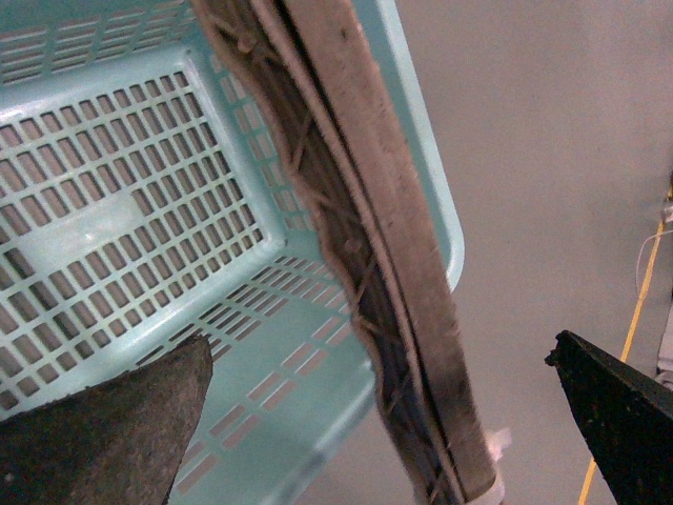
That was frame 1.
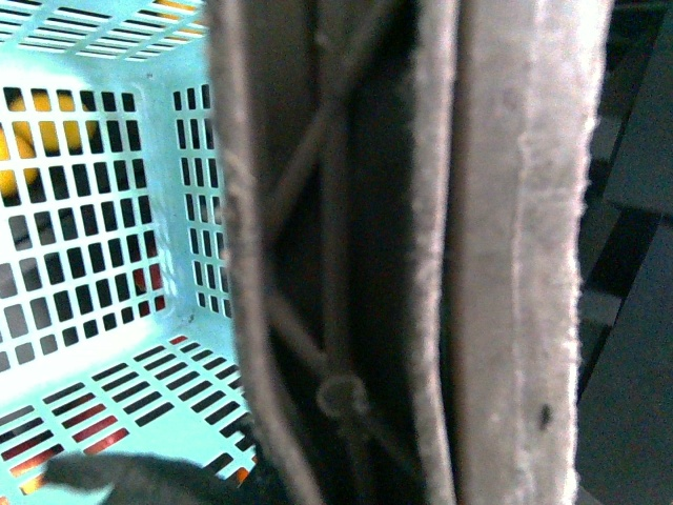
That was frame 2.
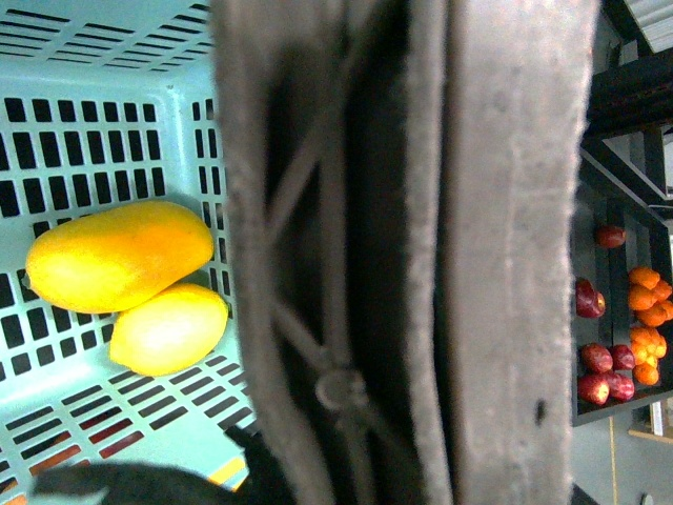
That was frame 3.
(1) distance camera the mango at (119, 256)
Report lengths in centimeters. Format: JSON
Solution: {"value_cm": 24.4}
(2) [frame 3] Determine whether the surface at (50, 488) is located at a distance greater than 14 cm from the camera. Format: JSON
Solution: {"value": false}
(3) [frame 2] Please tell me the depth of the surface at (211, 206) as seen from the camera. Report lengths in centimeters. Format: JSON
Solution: {"value_cm": 32.1}
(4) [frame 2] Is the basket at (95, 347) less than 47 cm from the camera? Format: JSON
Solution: {"value": true}
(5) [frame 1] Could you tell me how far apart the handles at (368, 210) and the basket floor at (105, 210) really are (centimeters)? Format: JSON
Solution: {"value_cm": 31.0}
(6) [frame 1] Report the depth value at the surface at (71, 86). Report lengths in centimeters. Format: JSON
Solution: {"value_cm": 30.7}
